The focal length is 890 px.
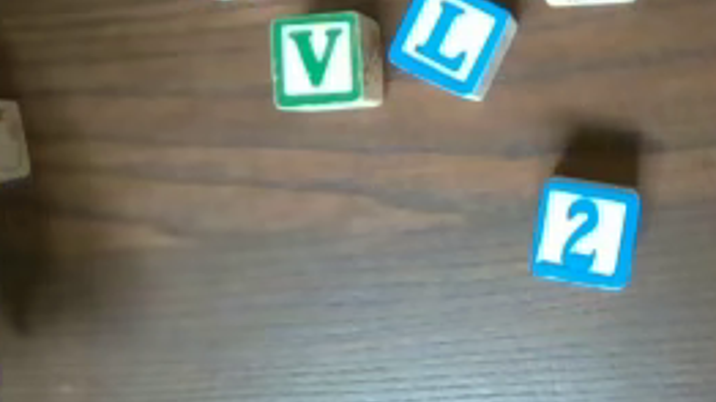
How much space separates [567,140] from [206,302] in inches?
5.70

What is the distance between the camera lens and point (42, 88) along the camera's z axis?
1.145 ft

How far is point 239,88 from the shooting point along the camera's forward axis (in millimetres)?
328

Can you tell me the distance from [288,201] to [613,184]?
116 mm

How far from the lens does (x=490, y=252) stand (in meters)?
0.307

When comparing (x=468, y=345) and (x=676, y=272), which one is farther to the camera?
(x=468, y=345)

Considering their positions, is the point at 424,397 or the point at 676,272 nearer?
the point at 676,272

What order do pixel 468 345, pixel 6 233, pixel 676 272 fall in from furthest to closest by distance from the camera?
pixel 6 233
pixel 468 345
pixel 676 272

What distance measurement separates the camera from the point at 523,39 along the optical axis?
29.9cm

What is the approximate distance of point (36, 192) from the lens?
352 millimetres

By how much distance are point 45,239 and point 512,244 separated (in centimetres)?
18.0

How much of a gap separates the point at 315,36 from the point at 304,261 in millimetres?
84

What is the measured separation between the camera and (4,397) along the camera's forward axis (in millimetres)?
363

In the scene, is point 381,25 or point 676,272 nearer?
point 676,272

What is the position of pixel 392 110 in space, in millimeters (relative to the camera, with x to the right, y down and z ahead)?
(13, -32, 313)

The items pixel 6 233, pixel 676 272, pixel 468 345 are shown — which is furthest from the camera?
pixel 6 233

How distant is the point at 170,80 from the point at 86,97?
0.035m

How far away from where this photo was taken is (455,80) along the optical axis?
276 mm

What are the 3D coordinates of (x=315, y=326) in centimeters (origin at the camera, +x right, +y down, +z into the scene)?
(-1.5, 4.5, 32.6)

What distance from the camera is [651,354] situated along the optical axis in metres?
0.295

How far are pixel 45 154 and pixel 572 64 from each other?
202 mm

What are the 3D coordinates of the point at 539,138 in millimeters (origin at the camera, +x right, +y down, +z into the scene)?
(63, -22, 300)

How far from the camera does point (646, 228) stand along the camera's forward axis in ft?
0.960
